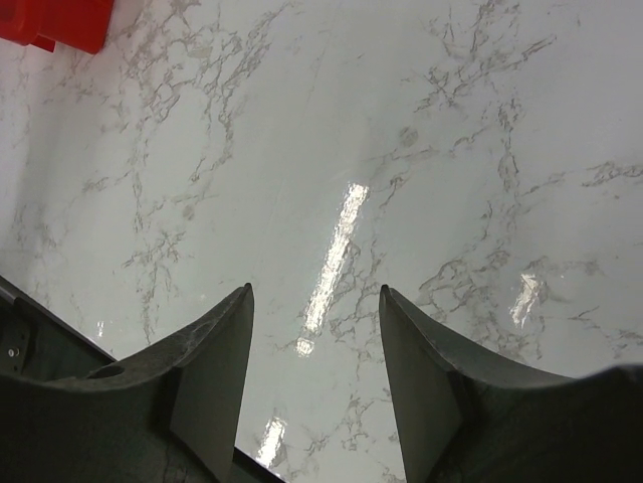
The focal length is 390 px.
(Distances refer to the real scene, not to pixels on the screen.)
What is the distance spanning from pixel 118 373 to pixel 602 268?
24.7cm

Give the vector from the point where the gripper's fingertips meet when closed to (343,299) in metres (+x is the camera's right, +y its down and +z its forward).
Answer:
(0.019, 0.020, 0.136)

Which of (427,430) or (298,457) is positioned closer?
(427,430)

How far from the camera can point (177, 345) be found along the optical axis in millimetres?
91

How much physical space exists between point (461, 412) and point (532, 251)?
0.200 m

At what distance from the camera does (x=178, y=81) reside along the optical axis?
33.9cm

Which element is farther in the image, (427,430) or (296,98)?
(296,98)

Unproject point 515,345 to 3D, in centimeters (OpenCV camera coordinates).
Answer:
(12.1, 6.3, 24.0)

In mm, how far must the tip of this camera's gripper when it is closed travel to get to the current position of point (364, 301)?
135

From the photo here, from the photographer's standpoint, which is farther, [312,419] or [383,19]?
[312,419]

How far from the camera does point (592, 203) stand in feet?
0.726

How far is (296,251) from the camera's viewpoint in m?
0.298

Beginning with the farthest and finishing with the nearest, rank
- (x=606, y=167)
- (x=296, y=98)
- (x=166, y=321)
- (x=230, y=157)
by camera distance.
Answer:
(x=166, y=321)
(x=230, y=157)
(x=296, y=98)
(x=606, y=167)

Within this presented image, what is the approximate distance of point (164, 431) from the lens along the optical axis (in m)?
0.066

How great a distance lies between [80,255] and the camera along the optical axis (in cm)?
39.9

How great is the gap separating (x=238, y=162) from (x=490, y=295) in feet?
0.691

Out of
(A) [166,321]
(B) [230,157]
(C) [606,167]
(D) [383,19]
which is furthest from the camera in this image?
(A) [166,321]

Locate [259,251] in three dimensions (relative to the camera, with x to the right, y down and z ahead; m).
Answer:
(-0.047, 0.007, 0.312)

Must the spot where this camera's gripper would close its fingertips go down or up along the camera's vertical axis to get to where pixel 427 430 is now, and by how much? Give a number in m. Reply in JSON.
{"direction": "down", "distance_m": 0.020}

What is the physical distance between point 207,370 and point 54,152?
42.6 centimetres

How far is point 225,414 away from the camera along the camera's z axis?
10.6cm

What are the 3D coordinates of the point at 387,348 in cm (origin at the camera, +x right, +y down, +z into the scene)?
(2.3, 3.7, 13.5)

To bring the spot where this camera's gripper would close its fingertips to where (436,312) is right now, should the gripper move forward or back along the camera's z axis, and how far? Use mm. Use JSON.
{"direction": "forward", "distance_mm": 110}

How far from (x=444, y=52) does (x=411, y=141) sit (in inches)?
2.31

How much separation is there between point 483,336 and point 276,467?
0.196m

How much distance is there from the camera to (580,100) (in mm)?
222

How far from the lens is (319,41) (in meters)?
0.284
